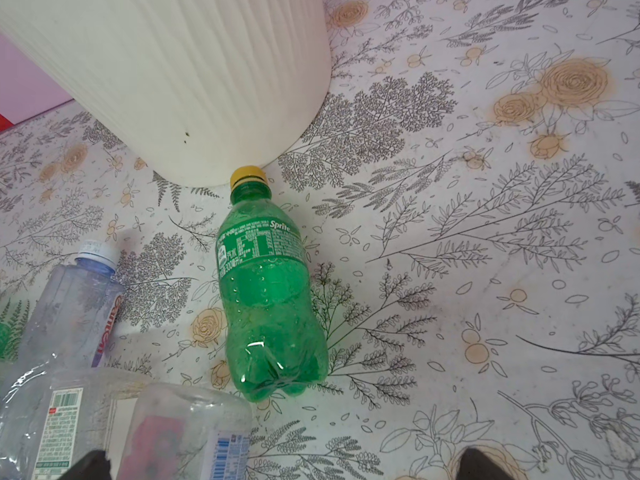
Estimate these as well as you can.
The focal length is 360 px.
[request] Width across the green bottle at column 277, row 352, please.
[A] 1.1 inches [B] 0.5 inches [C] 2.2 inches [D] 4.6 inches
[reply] C
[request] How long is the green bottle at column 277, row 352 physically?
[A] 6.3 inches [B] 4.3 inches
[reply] A
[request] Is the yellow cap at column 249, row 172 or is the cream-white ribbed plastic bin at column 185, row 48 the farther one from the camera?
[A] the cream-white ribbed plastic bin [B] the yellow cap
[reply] B
